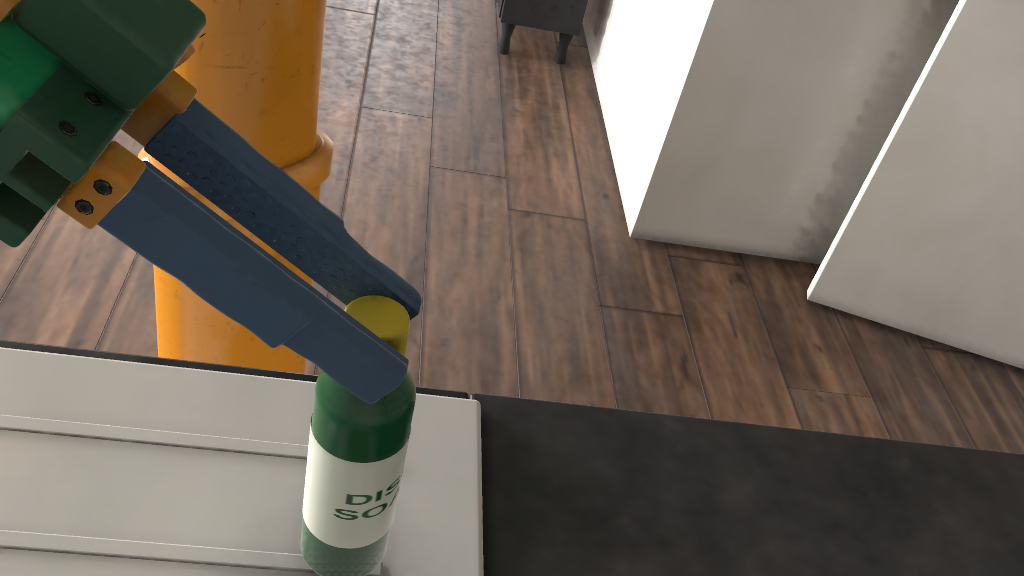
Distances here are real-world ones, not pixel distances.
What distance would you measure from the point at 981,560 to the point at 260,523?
1.196 feet

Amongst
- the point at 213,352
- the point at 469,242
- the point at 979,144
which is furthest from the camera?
the point at 469,242

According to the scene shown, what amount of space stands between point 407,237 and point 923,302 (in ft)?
3.85

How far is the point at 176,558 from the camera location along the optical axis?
0.39 metres

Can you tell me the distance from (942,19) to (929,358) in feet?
2.44

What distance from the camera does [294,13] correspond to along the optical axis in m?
0.68

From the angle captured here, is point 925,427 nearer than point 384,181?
Yes

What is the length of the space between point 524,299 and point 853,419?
2.368ft

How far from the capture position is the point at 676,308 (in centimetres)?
209.5

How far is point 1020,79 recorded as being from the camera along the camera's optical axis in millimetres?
1798

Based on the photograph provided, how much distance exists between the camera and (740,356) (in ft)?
6.61

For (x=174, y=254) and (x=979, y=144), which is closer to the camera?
(x=174, y=254)

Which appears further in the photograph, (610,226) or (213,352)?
(610,226)

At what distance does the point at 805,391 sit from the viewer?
1969 mm

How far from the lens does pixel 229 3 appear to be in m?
0.64

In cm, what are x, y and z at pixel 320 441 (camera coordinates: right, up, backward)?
(-6.7, -5.3, -32.8)

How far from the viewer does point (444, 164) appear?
235.2 centimetres

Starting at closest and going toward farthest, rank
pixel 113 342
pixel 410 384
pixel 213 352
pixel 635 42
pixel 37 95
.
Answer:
1. pixel 37 95
2. pixel 410 384
3. pixel 213 352
4. pixel 113 342
5. pixel 635 42

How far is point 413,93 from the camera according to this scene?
259.2 centimetres

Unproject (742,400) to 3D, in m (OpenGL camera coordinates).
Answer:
(0.467, -0.228, -1.908)

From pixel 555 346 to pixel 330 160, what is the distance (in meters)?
1.17

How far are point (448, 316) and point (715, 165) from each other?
0.72 meters

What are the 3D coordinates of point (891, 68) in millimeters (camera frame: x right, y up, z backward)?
(808, 467, -2004)
